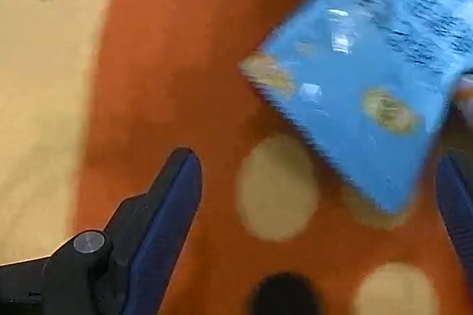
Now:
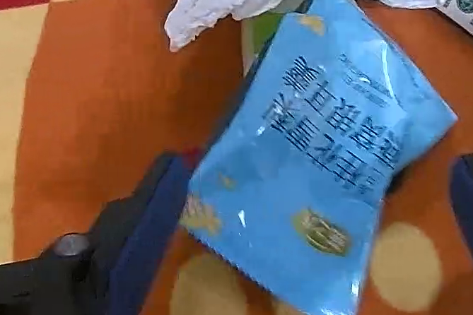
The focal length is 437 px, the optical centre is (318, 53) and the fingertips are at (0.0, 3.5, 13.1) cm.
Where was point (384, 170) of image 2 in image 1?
[458, 58]
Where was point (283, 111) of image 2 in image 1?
out of view
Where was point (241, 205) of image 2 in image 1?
[316, 75]
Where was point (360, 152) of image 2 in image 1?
[437, 38]
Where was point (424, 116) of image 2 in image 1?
out of view
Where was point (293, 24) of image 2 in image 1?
out of view
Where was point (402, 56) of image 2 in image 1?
out of view
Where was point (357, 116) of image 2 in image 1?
[436, 7]
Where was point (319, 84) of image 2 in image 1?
out of view
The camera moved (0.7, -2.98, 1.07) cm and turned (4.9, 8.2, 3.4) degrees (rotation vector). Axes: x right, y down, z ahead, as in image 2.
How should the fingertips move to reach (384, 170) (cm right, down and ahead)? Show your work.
In image 1: (458, 58)
Lens distortion: small
Corrected for the turn = (458, 58) rotated by (-4.9, -8.2, -3.4) degrees = (393, 88)
Parallax in y = 88 - 170 = -82 px
Pixels from centre = 88 - 53 = 35 px
Depth = (focal length * move down - pixels from centre * move ahead) / parallax = (437 * (-2.98) - 35 * 1.07) / (-82) = (-1302.26 - 37.45) / (-82) = -1339.71 / (-82) = 16.3 cm
Right of the camera = (x - centre x) * depth / focal length = (384 - 318) * 16.3 / 437 = 2.5 cm
Down from the camera = (y - centre y) * depth / focal length = (170 - 53) * 16.3 / 437 = 4.4 cm
Offset = (right, down, depth) - fingertips = (2.5, 4.4, 16.3) - (0.0, 3.5, 13.1) = (2.5, 0.9, 3.2) cm
Between the fingers? no
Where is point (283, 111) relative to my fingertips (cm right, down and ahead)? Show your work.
In image 1: out of view, so can't triangulate
Depth by eye ≈ 15.5 cm
Right of the camera = (x - centre x) * depth / focal length = (283 - 318) * 15.5 / 437 = -1.2 cm
Down from the camera = (y - centre y) * depth / focal length = (111 - 53) * 15.5 / 437 = 2.1 cm
Offset = (right, down, depth) - fingertips = (-1.2, 2.1, 15.5) - (0.0, 3.5, 13.1) = (-1.2, -1.4, 2.4) cm
Between the fingers? no
